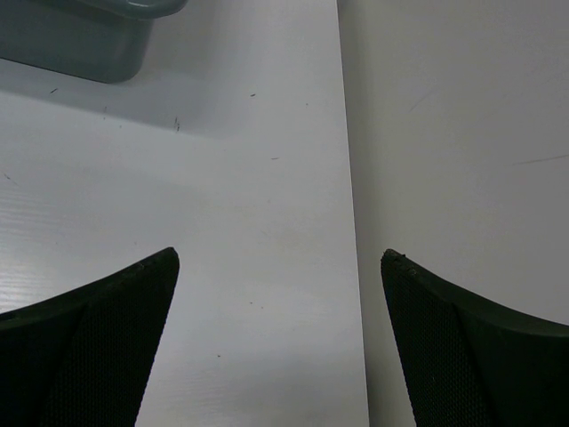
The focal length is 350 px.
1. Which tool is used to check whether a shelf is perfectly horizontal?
A spirit level
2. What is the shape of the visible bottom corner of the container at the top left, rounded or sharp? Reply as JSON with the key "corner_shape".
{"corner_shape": "rounded"}
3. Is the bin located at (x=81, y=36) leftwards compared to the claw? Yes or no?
yes
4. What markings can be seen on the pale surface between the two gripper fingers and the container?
Small dark scuffs and specks
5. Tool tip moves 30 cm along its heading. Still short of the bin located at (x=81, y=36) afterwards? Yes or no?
no
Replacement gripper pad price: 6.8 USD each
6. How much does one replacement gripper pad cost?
6.8 USD
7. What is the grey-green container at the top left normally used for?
It is normally used for holding or storing things.
